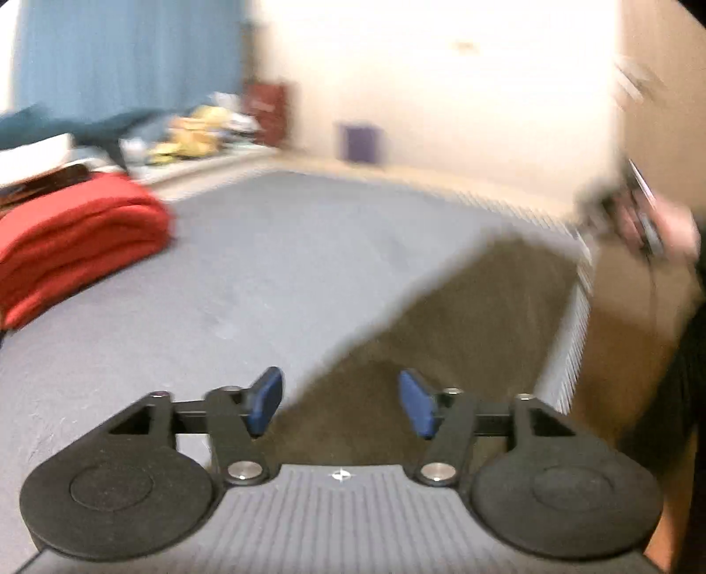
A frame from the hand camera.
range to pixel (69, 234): 53.6 centimeters
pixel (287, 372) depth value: 41.0 centimeters
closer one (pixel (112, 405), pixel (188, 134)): pixel (112, 405)
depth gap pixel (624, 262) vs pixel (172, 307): 45.1 centimeters
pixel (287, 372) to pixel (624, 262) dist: 140.8 centimeters
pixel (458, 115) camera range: 125.6 centimeters
